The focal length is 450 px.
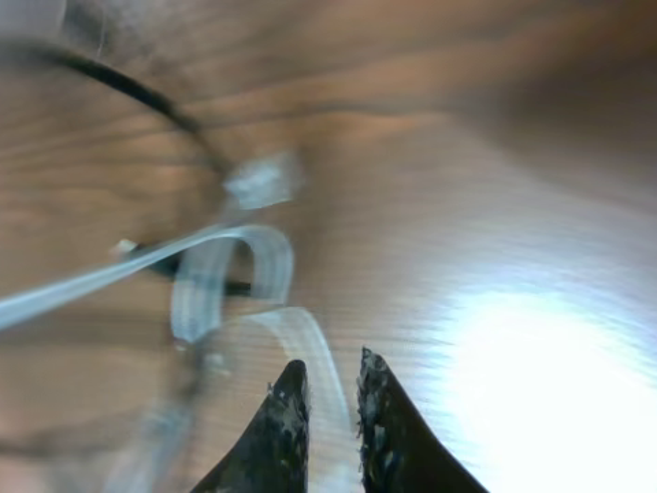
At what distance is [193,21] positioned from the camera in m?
0.203

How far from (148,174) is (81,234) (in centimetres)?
9.5

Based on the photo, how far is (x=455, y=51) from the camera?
0.145 metres

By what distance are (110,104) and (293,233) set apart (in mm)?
143

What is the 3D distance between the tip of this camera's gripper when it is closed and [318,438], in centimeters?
13.7

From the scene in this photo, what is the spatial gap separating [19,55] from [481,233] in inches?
12.63

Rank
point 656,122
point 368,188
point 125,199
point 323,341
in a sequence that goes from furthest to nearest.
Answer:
point 125,199 > point 323,341 > point 368,188 > point 656,122

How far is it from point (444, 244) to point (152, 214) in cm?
17.1

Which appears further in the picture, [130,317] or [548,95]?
[130,317]

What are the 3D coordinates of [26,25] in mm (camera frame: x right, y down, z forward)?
(-195, -143, 281)

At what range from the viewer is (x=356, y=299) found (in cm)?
19.0

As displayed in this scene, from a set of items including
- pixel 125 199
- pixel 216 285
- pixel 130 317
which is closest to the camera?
pixel 216 285

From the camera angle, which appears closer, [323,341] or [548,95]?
[548,95]

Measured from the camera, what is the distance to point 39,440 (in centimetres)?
44.7

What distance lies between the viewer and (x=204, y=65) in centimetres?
20.6

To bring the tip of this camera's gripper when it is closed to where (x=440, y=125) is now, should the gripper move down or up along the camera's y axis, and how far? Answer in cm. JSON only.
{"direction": "up", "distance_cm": 7.6}

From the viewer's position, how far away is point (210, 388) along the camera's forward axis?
10.35 inches

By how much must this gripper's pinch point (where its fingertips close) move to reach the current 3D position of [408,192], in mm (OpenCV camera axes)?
(31, -55, 71)

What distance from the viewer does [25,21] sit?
0.281 m

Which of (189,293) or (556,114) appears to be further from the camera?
(189,293)

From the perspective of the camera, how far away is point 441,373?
0.176 metres

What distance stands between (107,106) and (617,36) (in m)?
0.247

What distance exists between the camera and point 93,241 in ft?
0.972

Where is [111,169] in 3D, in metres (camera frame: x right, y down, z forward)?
(-0.131, -0.047, 0.266)

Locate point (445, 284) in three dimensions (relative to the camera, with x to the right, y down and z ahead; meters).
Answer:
(0.044, 0.014, 0.166)

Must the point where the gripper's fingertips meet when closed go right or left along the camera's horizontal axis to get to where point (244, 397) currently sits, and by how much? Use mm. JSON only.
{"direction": "left", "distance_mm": 46}

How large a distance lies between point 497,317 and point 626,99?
0.256ft
